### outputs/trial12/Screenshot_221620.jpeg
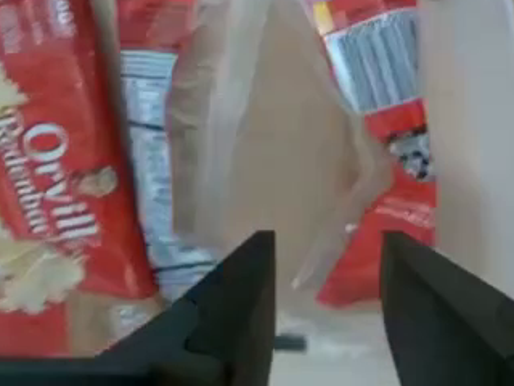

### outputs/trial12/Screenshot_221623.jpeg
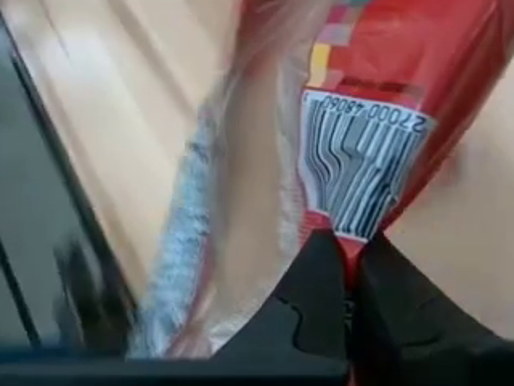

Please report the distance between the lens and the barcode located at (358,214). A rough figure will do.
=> 4 inches
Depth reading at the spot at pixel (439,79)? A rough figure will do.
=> 4 inches
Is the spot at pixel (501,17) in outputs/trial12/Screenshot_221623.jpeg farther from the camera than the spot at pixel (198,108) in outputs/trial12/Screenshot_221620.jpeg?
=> no
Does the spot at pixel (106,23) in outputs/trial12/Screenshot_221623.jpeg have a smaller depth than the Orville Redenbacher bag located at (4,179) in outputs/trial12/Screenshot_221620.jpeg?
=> no
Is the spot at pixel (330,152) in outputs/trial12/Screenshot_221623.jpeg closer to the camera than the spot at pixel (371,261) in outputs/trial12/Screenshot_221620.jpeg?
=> yes
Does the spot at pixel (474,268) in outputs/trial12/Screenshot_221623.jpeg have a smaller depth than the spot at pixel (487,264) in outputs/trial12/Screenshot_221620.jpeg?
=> no
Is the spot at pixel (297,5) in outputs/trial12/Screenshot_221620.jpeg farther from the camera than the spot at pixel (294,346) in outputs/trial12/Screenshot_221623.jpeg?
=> yes
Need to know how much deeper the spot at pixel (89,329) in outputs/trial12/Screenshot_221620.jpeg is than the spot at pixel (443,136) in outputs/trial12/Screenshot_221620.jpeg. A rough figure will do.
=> 1 inch
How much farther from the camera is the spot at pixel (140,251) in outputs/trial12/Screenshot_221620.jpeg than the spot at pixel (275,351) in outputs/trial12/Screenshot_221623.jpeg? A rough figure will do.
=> 6 inches
